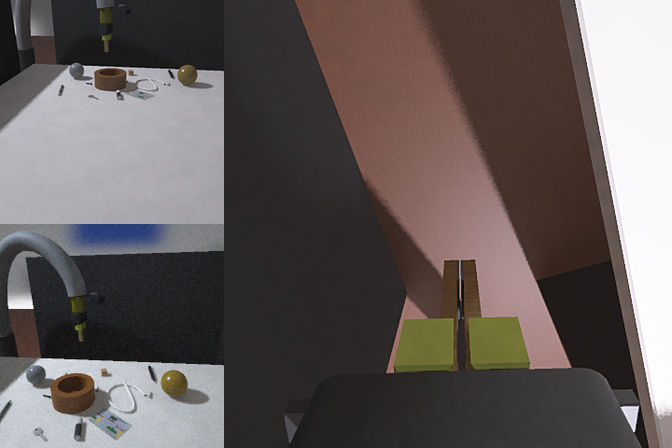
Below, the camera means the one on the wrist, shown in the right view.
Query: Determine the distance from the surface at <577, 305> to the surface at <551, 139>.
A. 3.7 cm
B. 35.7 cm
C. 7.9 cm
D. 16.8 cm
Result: B. 35.7 cm
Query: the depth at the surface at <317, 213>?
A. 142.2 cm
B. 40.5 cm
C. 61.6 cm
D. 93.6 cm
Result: C. 61.6 cm
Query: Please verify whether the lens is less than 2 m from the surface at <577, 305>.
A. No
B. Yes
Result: B. Yes
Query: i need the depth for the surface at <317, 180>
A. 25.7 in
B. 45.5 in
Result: A. 25.7 in
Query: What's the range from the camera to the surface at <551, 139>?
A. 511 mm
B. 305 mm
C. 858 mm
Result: C. 858 mm
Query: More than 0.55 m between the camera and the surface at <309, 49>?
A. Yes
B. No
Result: A. Yes
